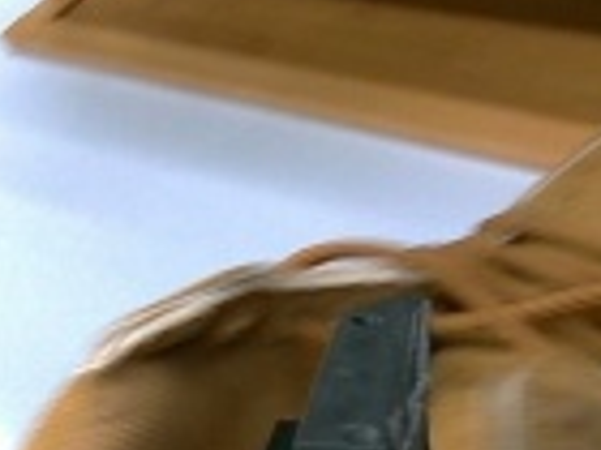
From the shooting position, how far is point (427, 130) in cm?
38.2

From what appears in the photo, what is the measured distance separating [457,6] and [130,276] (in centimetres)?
18.9

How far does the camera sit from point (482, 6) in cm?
42.6

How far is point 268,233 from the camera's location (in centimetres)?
38.0

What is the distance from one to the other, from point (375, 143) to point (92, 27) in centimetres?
19.5

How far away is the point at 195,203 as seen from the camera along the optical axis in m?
0.409

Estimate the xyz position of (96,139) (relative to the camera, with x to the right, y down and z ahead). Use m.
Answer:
(-0.092, -0.039, 0.465)

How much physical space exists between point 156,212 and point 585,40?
0.195m

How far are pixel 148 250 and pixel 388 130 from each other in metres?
0.110

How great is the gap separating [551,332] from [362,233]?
0.114 m

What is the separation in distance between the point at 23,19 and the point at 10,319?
21.4cm

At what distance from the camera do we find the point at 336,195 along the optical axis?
0.383 metres

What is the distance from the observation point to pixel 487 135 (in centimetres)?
36.8

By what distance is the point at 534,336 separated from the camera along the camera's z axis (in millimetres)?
263

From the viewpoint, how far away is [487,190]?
1.171 ft

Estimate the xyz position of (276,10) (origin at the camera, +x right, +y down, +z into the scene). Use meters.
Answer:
(-0.009, -0.104, 0.478)

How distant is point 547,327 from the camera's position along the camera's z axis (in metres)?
0.265

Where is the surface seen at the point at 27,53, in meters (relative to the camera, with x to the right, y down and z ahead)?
(-0.140, -0.089, 0.535)
